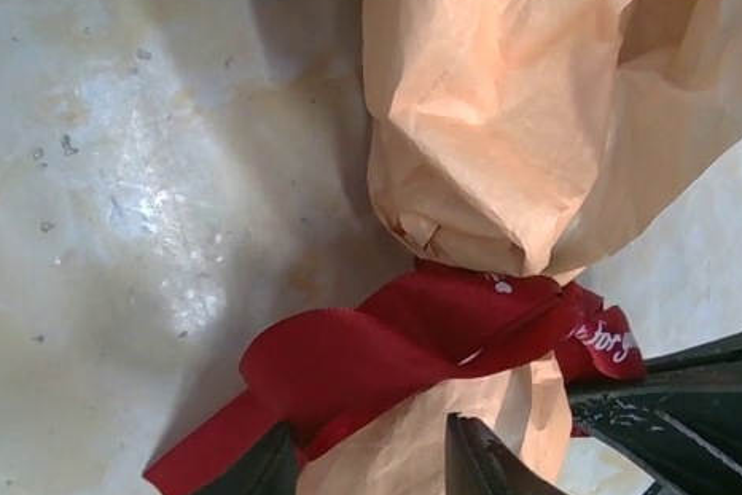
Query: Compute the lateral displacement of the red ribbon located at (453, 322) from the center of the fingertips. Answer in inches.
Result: Right: 0.7 in
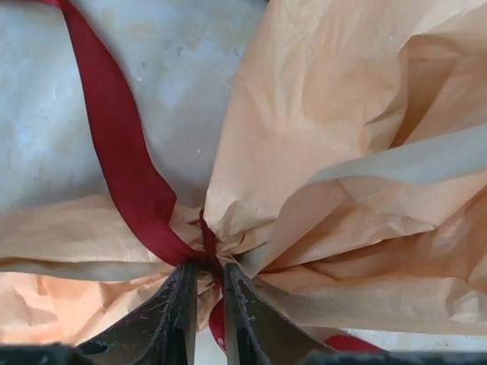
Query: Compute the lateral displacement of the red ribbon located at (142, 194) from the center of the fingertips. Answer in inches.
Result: Left: 1.2 in
